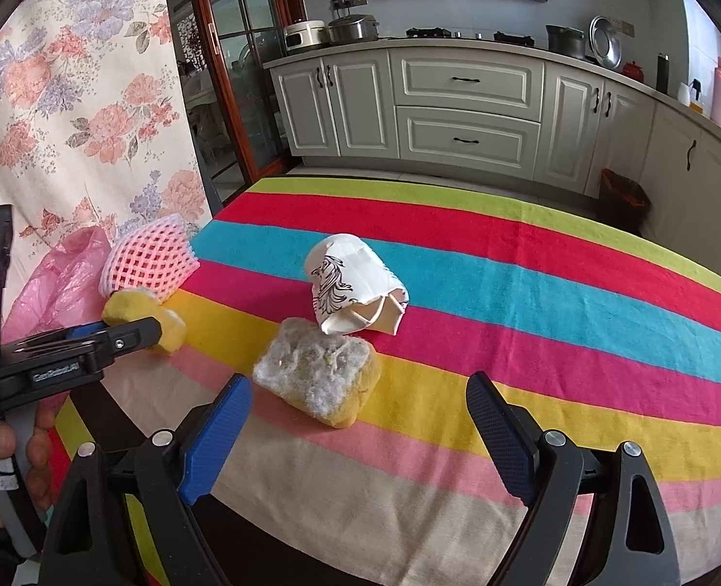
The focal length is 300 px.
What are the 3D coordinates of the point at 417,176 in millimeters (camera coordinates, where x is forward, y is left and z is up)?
(1584, -323, 655)

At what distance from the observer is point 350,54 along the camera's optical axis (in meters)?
1.176

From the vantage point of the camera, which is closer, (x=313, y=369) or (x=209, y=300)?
(x=313, y=369)

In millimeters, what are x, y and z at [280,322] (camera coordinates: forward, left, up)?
(218, 60, -22)

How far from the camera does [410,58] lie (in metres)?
1.093

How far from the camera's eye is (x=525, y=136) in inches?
44.60

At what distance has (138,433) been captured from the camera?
0.162m

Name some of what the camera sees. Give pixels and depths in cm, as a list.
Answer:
- crushed paper cup (355, 286): 15.6 cm
- striped tablecloth (528, 289): 20.5 cm

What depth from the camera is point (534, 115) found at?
1.035 m

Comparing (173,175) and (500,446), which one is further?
(173,175)

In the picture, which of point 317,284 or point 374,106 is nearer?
point 317,284

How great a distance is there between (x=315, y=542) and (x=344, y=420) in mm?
72

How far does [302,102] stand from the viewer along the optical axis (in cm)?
150.1

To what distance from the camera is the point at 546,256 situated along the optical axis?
0.226 m

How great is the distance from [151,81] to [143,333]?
0.537 m

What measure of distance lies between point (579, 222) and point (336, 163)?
173.4cm

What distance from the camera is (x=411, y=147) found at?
147.4cm

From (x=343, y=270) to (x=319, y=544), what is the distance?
0.150m
